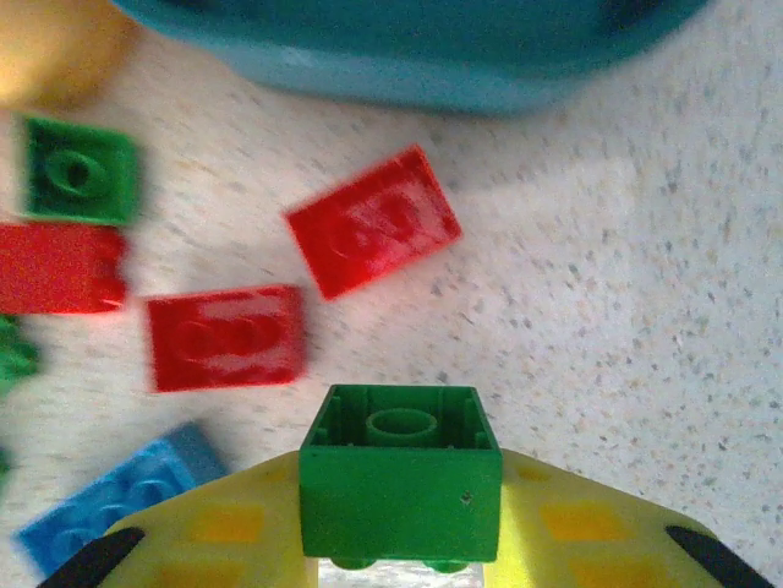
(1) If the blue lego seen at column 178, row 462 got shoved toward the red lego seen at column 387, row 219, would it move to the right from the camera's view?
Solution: yes
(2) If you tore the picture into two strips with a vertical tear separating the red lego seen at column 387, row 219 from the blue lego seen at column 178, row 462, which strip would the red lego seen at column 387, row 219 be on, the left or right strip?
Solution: right
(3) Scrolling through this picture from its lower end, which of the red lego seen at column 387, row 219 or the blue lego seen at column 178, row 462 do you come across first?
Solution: the blue lego
